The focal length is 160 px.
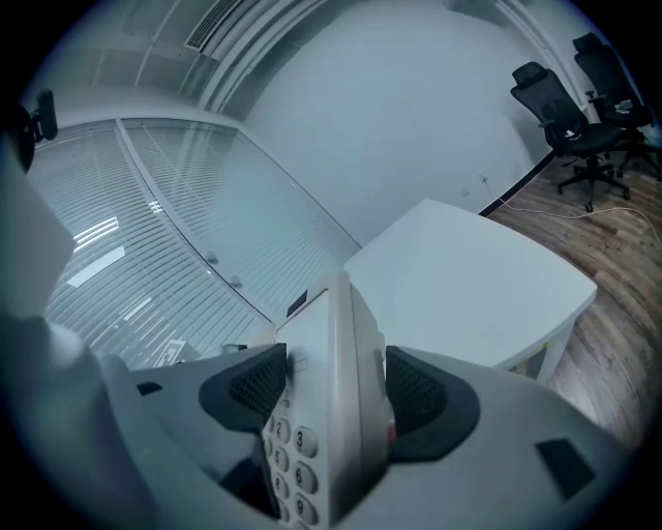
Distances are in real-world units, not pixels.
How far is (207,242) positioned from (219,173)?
505mm

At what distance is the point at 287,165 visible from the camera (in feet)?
3.964

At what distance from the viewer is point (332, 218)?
53.58 inches

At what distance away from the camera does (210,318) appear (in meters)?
0.332

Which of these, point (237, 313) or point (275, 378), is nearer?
point (275, 378)

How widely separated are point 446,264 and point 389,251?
0.312 metres

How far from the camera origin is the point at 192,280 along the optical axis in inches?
13.58

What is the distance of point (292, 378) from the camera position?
0.087 metres

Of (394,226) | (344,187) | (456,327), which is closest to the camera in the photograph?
(456,327)

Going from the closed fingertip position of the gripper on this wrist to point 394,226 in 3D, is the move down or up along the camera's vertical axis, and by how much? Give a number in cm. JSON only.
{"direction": "up", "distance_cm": 25.9}

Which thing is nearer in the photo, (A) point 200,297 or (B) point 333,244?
(A) point 200,297

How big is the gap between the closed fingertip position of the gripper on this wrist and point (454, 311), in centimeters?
23.5

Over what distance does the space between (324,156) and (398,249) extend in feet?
3.532

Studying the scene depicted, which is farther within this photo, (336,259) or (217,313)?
(336,259)

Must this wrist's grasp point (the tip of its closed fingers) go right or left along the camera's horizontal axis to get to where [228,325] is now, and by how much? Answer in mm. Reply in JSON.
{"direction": "left", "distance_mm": 271}

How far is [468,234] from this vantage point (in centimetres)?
30.8

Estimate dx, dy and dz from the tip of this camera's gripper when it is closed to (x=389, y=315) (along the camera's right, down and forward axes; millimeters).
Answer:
(137, 65, 231)

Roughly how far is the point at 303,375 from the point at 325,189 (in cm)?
137.3

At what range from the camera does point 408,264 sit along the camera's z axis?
438mm

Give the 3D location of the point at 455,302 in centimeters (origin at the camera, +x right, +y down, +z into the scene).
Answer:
(21.0, 6.6, 22.3)

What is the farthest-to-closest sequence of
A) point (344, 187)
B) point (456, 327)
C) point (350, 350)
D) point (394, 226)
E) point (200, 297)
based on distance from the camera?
point (344, 187) > point (394, 226) > point (200, 297) > point (456, 327) > point (350, 350)

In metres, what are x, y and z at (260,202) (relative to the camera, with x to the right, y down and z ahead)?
(-0.396, -0.336, 0.774)

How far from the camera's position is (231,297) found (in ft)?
1.319

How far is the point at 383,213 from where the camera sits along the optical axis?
1.280 metres

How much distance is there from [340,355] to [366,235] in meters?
1.376

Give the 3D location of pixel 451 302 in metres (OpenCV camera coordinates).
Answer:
(0.208, 0.068, 0.231)

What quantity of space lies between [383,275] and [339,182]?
1026 mm
